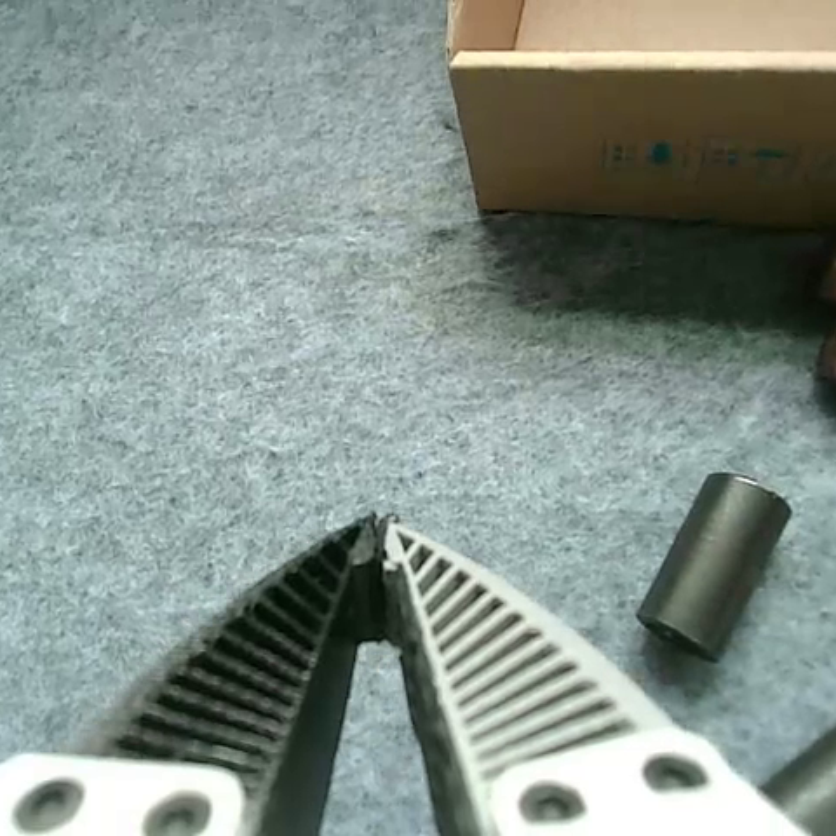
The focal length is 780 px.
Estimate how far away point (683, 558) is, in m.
0.154
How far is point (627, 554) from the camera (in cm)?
16.9
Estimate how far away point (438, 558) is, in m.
0.114
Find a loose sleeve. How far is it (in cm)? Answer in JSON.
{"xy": [713, 568], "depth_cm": 15.1}
